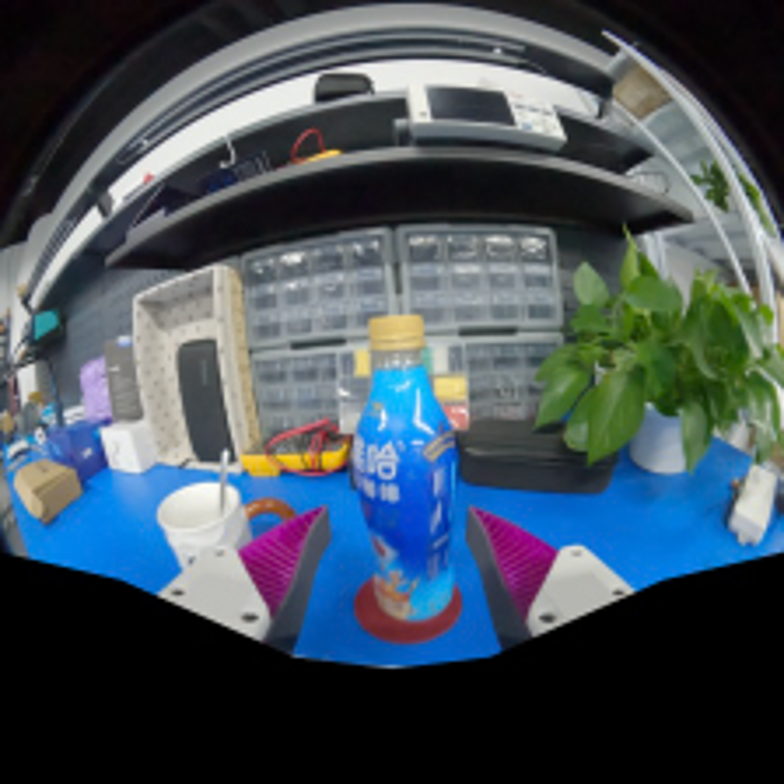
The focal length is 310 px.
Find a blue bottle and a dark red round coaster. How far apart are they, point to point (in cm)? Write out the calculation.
Blue bottle: pixel (404, 460), depth ≈ 14.7 cm
Dark red round coaster: pixel (369, 614), depth ≈ 19.4 cm
Offset across the image ≈ 14.6 cm
Depth offset = 19.4 − 14.7 = 4.7 cm
Total distance = √(offset across the image² + depth offset²) = √(14.6² + 4.7²) = 15.3 cm
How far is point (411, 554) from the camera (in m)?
0.162
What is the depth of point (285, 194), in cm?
36.7
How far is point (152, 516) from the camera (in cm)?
29.9
